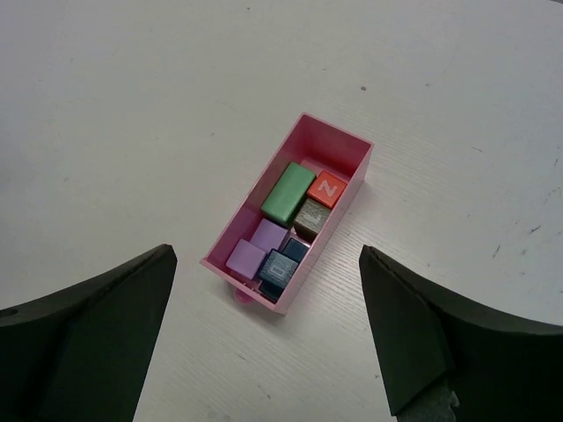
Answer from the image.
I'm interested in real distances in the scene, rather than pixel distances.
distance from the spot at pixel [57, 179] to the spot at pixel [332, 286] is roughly 354 millimeters
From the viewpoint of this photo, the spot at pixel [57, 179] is 420 millimeters away.
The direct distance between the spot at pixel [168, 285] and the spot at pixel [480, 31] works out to 469 millimeters.
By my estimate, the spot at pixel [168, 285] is 144 millimeters from the camera.
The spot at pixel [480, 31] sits 413 millimeters from the camera.
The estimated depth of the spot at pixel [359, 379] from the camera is 306 millimeters.
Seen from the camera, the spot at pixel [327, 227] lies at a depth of 305 millimeters.
